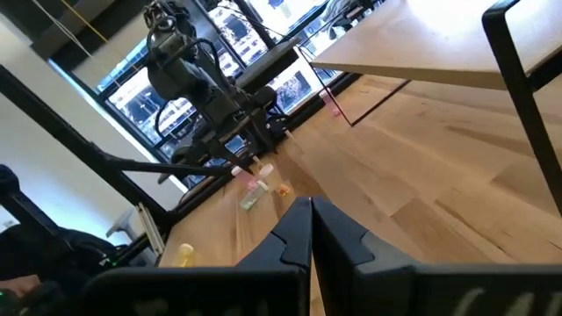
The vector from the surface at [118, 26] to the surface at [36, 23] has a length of 31.1 inches.
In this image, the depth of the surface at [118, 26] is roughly 123.1 inches.
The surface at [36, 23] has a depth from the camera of 117.4 inches.
